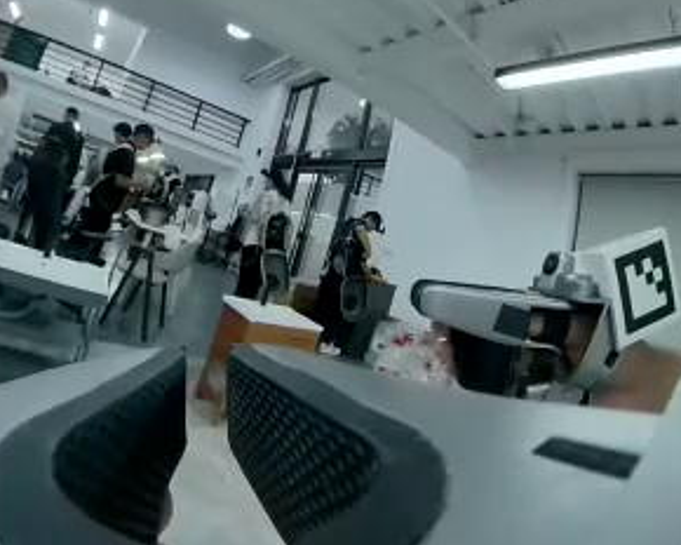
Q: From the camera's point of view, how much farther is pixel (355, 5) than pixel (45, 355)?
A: 1.4 ft.
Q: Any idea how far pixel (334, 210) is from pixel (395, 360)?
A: 10.9 ft.
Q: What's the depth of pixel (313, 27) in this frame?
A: 7.5 ft.
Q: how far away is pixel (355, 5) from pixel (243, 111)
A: 15.2 ft.
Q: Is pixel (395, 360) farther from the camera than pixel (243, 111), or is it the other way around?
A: Pixel (243, 111).
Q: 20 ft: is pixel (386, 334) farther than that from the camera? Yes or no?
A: No.
